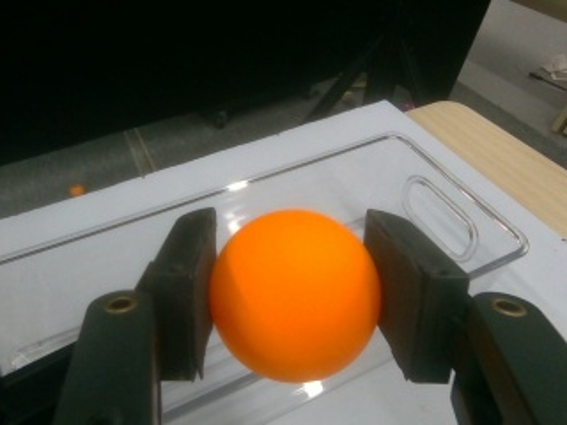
Estimate depth: the surface at 85,271. Tell me briefly.
About 19.2 cm.
i need the depth for the orange ball at 291,294
Answer in a sentence.
I'd say 7.7 cm.
depth from camera for the surface at 77,200
Tell me briefly.
28.7 cm, roughly.
